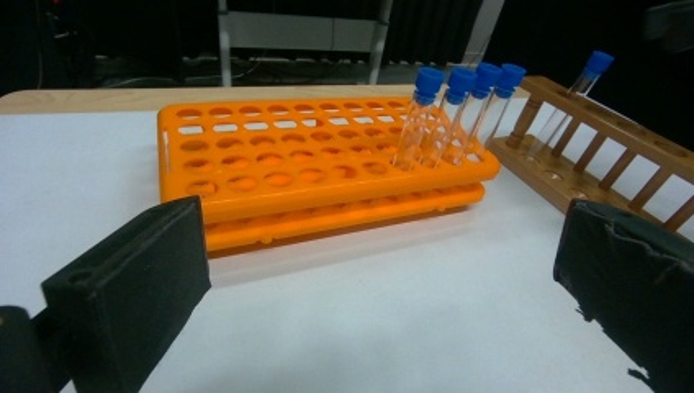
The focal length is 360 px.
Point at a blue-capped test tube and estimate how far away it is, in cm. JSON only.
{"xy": [460, 79], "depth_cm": 22.0}
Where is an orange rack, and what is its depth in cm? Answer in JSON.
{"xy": [282, 161], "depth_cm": 24.0}
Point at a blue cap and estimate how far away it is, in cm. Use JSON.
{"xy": [429, 77], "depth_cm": 21.3}
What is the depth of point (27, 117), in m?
0.308
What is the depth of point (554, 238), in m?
0.295
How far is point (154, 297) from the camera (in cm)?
6.7
